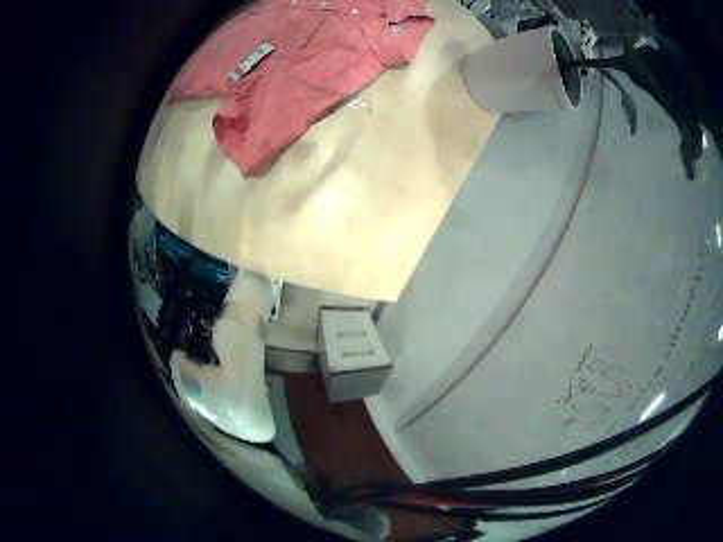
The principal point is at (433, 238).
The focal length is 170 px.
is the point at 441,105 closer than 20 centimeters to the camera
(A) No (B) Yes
A
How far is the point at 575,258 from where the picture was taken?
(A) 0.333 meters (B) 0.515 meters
B
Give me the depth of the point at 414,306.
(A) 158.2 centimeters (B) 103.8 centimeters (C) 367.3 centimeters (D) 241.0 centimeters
B
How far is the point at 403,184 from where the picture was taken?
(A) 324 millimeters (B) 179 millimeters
A
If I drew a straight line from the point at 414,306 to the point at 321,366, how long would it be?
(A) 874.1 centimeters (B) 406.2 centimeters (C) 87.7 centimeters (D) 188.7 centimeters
C
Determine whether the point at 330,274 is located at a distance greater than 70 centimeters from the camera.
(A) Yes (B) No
B
